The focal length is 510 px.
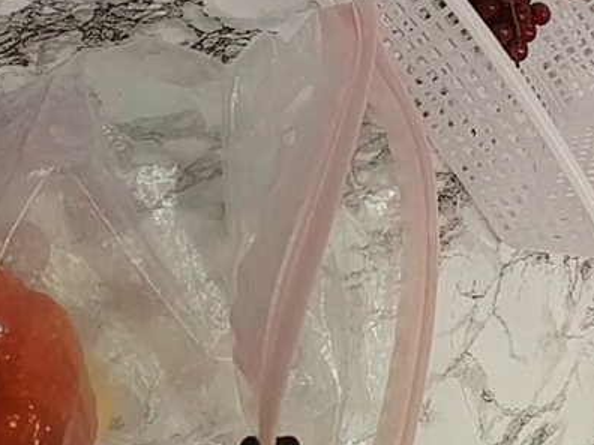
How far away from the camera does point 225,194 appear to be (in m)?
0.247

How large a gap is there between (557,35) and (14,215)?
45.3 cm

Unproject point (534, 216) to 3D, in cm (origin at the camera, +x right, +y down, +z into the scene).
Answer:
(14.9, -0.2, 29.4)

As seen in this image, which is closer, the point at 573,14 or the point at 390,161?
the point at 390,161

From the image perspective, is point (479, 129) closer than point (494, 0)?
Yes

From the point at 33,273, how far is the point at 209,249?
83 mm

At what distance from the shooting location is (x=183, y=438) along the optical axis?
20.9cm

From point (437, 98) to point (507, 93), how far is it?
54 mm

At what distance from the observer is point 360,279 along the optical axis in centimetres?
27.7

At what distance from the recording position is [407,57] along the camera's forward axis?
282 mm

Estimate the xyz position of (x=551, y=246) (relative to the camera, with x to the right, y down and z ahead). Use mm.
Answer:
(165, 17, 301)

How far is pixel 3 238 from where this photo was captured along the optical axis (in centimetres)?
18.2

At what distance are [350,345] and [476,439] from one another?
124mm

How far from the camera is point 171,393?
0.211 meters

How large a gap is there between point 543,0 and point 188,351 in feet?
1.357

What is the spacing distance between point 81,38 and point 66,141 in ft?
0.190

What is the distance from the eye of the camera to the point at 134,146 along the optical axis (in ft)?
0.749

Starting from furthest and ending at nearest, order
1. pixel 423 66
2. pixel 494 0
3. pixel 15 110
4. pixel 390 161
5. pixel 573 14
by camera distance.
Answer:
pixel 573 14 → pixel 494 0 → pixel 390 161 → pixel 423 66 → pixel 15 110

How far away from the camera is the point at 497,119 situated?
0.862 ft

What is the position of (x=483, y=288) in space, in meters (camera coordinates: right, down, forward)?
(0.129, 0.046, 0.331)

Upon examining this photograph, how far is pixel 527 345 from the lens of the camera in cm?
34.5

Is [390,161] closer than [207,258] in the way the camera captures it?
No

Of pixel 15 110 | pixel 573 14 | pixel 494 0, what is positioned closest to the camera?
pixel 15 110
